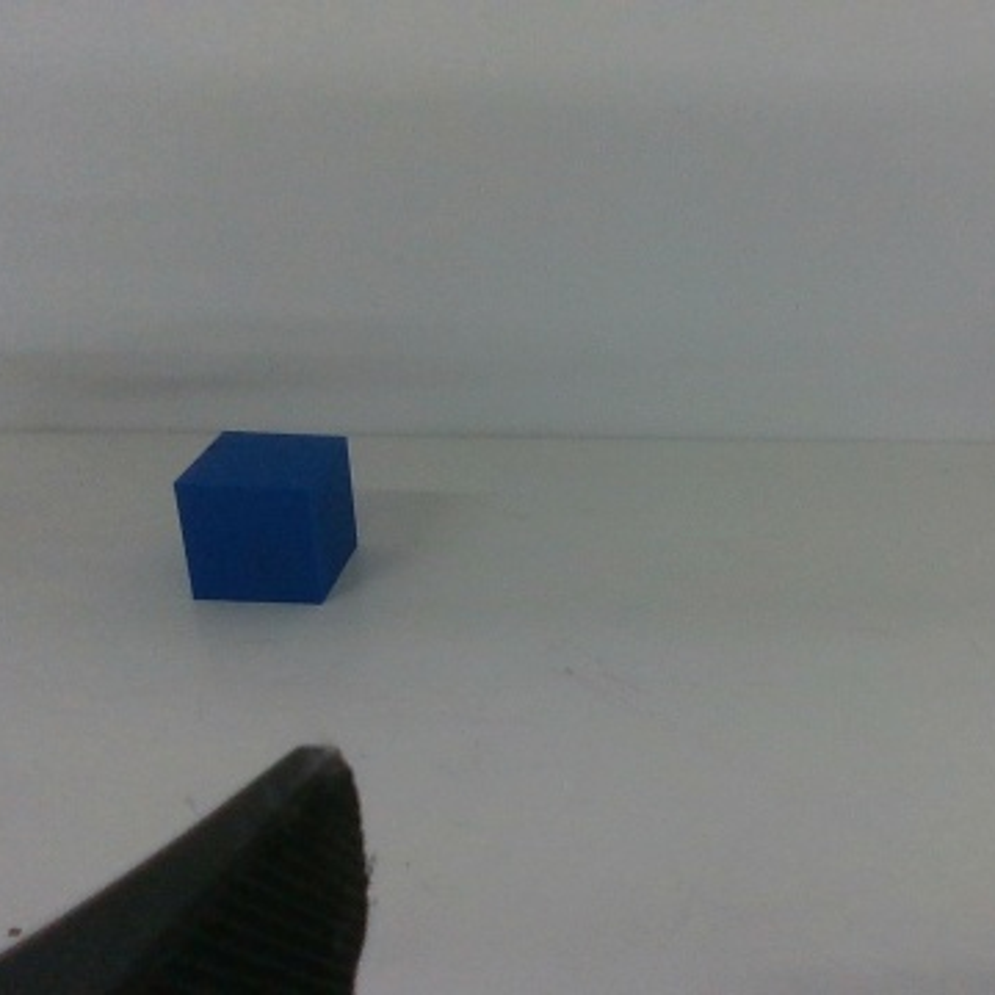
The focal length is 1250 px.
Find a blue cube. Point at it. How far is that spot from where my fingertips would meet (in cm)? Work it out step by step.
Where the fingertips would meet: pixel (738, 841), depth ~ 11.9 cm
Blue cube: pixel (269, 518), depth ~ 48.0 cm
Ahead = object depth - fingertip depth = 48.0 - 11.9 = 36.1 cm
Right of the fingertips ~ -15.8 cm
Down from the fingertips ~ -2.7 cm
Straight-line distance = sqrt(ahead**2 + right**2 + down**2) = sqrt(36.1**2 + (-15.8)**2 + (-2.7)**2) = 39.5 cm
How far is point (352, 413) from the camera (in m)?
0.658
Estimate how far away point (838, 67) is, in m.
0.585
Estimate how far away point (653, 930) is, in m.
0.340
